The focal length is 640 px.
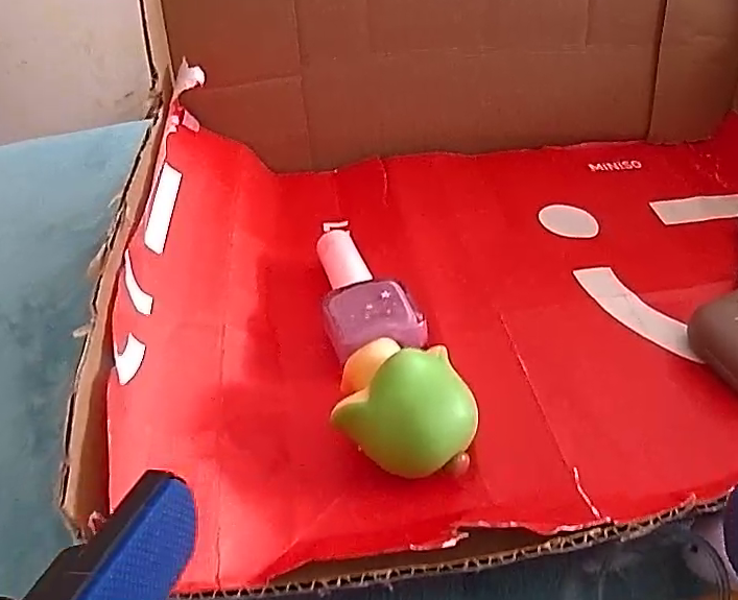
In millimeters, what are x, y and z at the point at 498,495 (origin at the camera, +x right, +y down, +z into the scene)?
(41, 64, 200)

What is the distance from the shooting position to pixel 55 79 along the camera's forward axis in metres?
1.315

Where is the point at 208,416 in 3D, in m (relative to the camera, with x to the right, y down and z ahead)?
(-0.055, 0.039, 0.213)

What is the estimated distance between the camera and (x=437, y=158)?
365mm

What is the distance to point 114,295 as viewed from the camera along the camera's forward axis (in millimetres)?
200

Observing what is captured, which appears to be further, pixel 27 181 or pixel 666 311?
pixel 27 181

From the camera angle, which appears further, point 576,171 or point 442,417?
point 576,171

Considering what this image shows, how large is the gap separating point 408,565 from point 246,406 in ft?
0.318

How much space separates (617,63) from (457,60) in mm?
97

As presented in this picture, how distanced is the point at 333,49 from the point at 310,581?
0.264m

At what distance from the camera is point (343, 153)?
361 mm

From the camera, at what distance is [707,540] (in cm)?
15.5

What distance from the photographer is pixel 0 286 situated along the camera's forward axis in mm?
309

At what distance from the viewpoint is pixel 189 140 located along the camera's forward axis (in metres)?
0.317

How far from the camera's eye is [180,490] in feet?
0.349

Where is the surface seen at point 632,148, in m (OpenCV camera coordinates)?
(0.162, -0.095, 0.371)

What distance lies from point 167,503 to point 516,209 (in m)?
0.263

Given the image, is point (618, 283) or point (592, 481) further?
point (618, 283)

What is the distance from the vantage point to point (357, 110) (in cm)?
34.5

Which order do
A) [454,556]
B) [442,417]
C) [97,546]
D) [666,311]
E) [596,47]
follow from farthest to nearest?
[596,47], [666,311], [442,417], [454,556], [97,546]

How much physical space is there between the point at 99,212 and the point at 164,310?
158 millimetres

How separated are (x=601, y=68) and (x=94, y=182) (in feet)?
1.055

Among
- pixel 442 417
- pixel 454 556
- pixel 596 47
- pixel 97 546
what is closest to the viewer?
pixel 97 546
